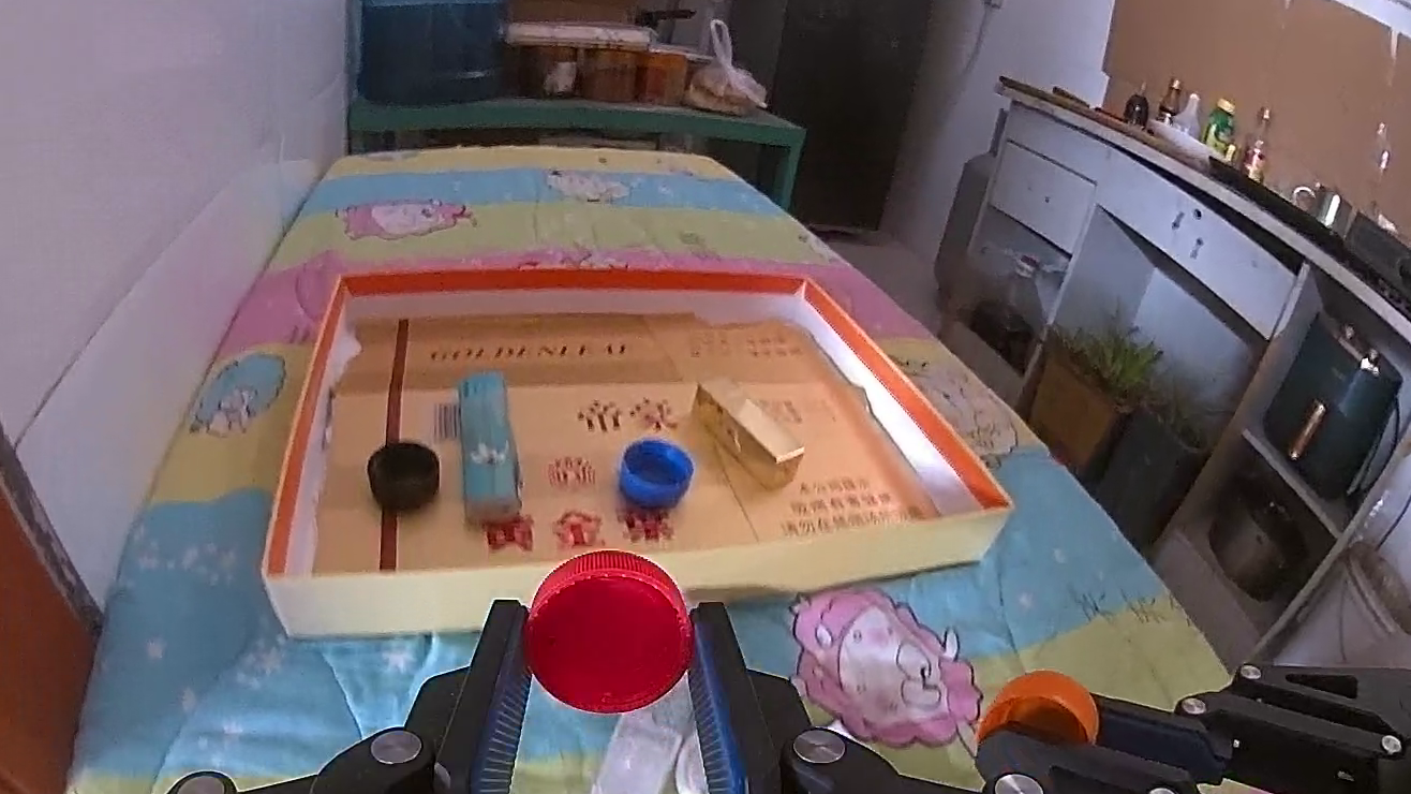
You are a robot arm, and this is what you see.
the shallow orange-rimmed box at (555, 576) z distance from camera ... 115 millimetres.
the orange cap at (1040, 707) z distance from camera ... 117 millimetres.
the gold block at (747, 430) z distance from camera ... 297 millimetres.
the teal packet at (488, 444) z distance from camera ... 275 millimetres.
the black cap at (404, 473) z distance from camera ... 258 millimetres.
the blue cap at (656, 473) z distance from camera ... 289 millimetres.
